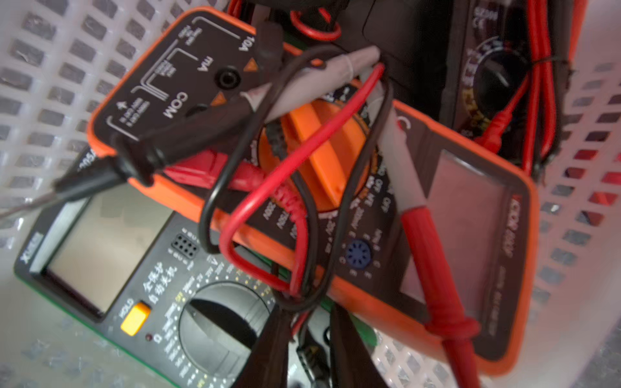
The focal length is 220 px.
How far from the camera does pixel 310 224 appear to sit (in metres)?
0.074

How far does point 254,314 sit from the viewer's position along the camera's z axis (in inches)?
3.95

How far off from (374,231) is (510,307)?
0.053 m

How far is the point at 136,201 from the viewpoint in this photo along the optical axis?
0.100 m

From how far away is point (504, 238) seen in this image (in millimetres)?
84

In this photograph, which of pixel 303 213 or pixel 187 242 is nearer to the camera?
pixel 303 213

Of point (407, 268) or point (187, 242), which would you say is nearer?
point (407, 268)

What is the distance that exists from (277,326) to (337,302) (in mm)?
26

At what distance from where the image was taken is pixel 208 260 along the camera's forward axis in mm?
100

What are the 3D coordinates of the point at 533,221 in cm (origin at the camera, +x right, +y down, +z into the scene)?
(8.9, 1.2, 8.6)

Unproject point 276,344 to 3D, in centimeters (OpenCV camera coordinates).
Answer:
(-1.0, 4.6, 7.0)

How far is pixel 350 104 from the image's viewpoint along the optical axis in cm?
7.4

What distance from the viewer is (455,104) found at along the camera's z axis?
11.3 centimetres

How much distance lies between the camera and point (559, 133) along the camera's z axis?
106 millimetres

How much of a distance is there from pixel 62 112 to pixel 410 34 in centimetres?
18.6

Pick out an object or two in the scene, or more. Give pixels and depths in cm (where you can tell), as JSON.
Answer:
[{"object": "orange multimeter", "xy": [336, 167], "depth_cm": 7.9}, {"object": "test leads", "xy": [261, 195]}]

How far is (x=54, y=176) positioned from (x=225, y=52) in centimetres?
9.7
